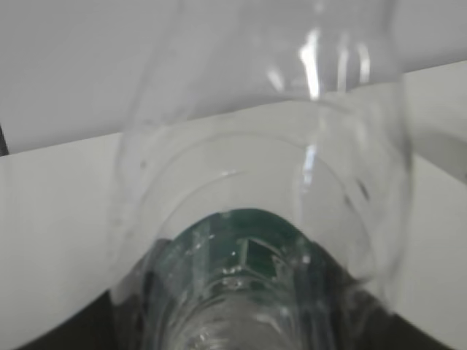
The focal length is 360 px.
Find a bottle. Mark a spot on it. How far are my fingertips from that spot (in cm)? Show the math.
Where the fingertips would meet: pixel (240, 257), depth ≈ 12.0 cm
Bottle: pixel (261, 200), depth ≈ 23.7 cm
Forward = object depth − fingertip depth = 23.7 − 12.0 = 11.7 cm
Right of the fingertips ≈ 1.6 cm
Down from the fingertips ≈ -0.7 cm
Total distance = √(forward² + right² + down²) = √(11.7² + 1.6² + (-0.7)²) = 11.8 cm
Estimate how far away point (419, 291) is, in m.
0.187
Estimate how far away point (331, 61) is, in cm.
43.4
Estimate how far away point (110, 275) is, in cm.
17.6
